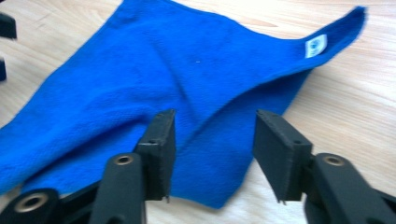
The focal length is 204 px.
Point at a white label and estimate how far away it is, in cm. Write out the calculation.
Location: (314, 45)
Edge pixels: (305, 46), (326, 46)
Size in pixels = 326 - 305 = 21 px
Actual size ≈ 1.9 cm
Distance = focal length × actual size / size in pixels = 204 × 1.9 / 21 = 18.5 cm
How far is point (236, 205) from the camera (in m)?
0.131
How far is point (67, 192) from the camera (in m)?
0.140
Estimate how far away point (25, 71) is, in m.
0.247
